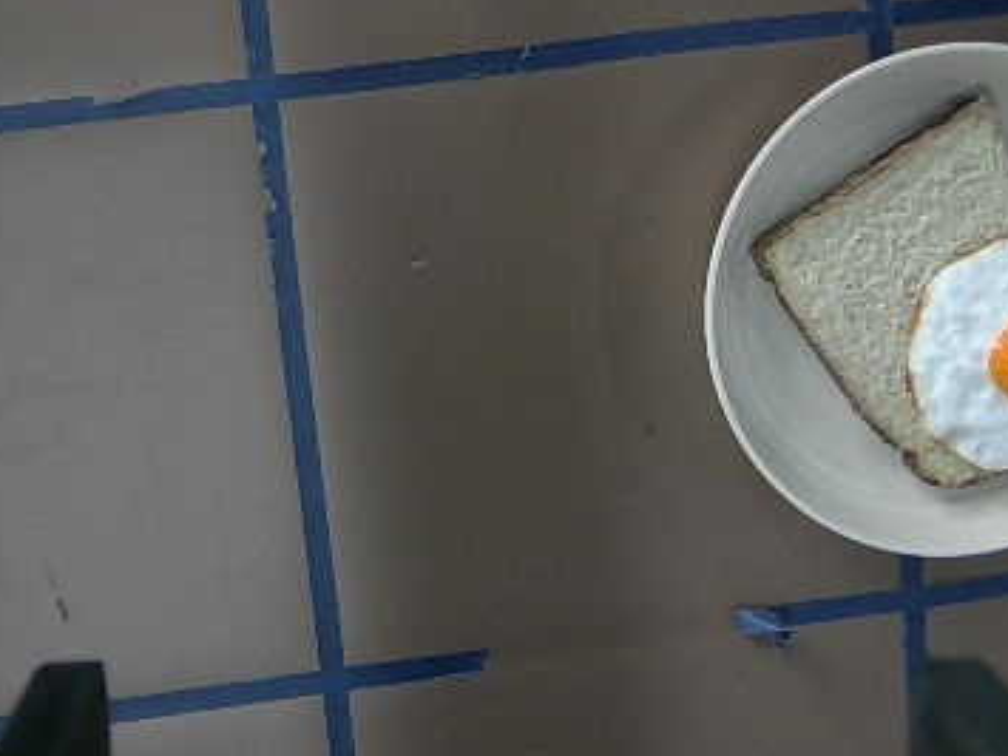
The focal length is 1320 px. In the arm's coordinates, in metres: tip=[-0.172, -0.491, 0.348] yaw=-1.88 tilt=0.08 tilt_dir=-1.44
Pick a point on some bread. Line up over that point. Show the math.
Bread: at (853, 260)
Where the gripper would land: (369, 298)
Error right in the picture ≈ 0.185 m
Error up in the picture ≈ 0.012 m
Picture right, in the arm's axes = (cos(yaw), sin(yaw)) = (cos(-1.88), sin(-1.88)) = (-0.304, -0.953)
Picture up, in the arm's axes = (-sin(yaw), cos(yaw)) = (0.953, -0.304)
Move = error right × picture right + error up × picture up = 0.185 × (-0.304, -0.953) + 0.012 × (0.953, -0.304) = (-0.045, -0.180) m
New position = tip + move = (-0.172, -0.491) + (-0.045, -0.180) = (-0.217, -0.671) m
Length of the move = √((-0.045)² + (-0.180)²) = 0.186 m
Lined up before moving (within 0.02 m)? 0.186 ≥ 0.02, so no
